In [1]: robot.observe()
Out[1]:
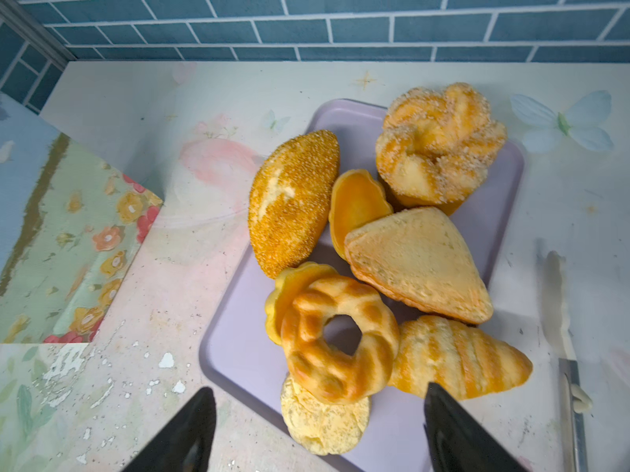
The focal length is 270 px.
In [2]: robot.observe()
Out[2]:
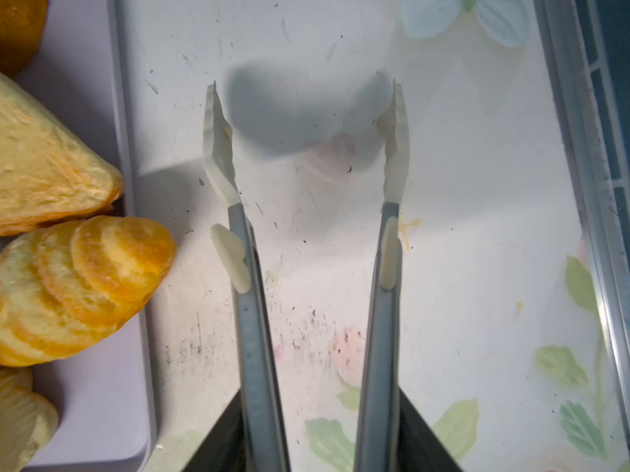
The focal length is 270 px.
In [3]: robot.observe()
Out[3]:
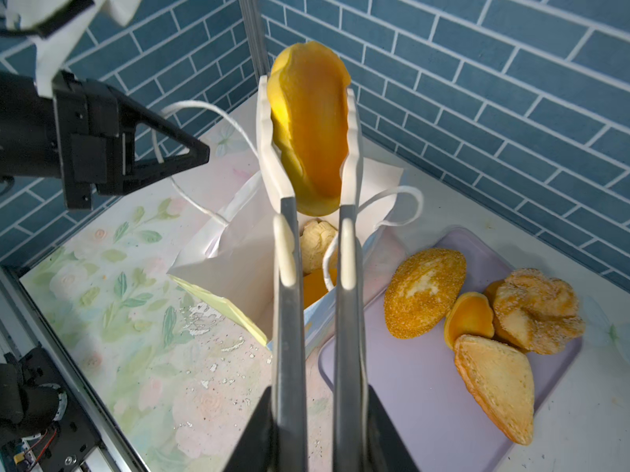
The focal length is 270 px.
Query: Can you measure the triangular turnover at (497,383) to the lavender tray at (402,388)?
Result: Estimated: 13.4 cm.
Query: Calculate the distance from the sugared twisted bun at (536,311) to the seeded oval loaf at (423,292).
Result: The distance is about 16.9 cm.
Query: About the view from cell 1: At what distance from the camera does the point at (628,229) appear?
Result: Roughly 27.6 cm.
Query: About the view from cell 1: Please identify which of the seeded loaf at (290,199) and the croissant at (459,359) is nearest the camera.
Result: Pretty sure it's the croissant.
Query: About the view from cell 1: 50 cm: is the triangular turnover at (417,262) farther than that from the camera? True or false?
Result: false
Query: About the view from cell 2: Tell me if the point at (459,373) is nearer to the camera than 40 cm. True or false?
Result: true
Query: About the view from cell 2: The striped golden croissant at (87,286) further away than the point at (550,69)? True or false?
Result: false
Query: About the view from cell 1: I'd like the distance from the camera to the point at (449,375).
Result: That's 21.5 cm.
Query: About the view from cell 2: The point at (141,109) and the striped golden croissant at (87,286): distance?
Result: ~11.5 cm
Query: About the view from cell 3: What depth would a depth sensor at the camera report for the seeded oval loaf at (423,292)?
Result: Maybe 41.5 cm.
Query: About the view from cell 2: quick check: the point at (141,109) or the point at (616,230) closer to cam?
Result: The point at (141,109) is nearer the lens.
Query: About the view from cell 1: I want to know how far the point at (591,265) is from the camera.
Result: The camera is 27.2 cm from the point at (591,265).
